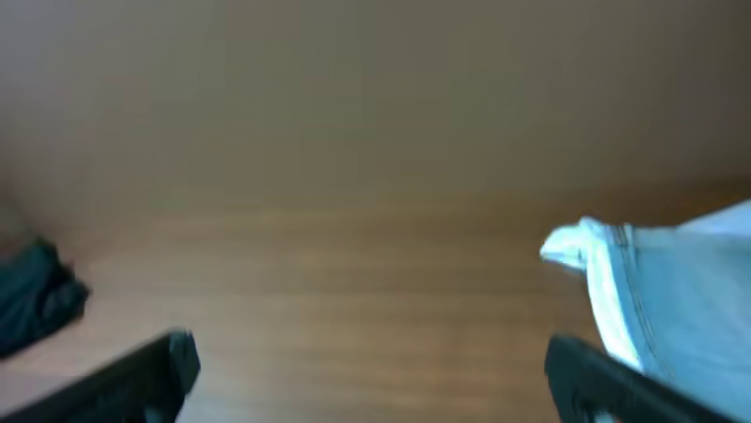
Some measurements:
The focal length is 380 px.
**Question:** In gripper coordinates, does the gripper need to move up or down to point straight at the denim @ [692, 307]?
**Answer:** Go down.

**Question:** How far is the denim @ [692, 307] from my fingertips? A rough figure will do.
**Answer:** The gap is 0.41 m.

